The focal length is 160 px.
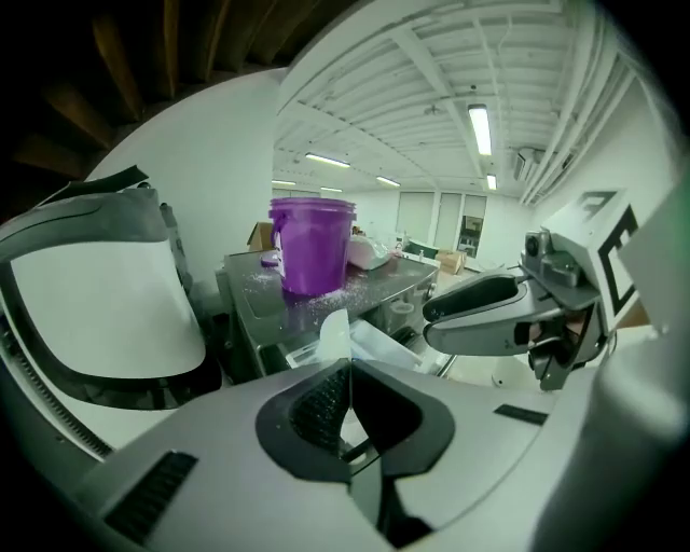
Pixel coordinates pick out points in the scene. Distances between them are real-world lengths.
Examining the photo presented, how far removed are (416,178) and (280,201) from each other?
17.338ft

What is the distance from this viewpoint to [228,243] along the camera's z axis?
1212 millimetres

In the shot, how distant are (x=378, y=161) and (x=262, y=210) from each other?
356.4 centimetres

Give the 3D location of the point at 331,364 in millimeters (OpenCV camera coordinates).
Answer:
(-10, 54, 96)

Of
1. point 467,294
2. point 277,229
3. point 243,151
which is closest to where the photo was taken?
point 467,294

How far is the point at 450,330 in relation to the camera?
10.4 centimetres

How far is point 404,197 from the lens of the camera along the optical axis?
5271 millimetres

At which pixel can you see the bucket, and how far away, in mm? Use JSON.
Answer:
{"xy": [314, 243], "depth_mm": 254}

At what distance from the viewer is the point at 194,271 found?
105.8 centimetres

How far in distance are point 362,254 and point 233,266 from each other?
1.201 feet

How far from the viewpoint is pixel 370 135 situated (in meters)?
2.404

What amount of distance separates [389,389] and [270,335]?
0.162 metres

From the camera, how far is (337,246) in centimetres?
27.9

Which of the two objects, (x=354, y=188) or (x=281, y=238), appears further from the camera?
(x=354, y=188)

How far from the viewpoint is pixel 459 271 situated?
4301 mm

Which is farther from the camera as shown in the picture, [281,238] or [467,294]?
[281,238]

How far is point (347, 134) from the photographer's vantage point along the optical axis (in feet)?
7.863

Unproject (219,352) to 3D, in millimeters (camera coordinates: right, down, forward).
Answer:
(-991, 568, 1016)
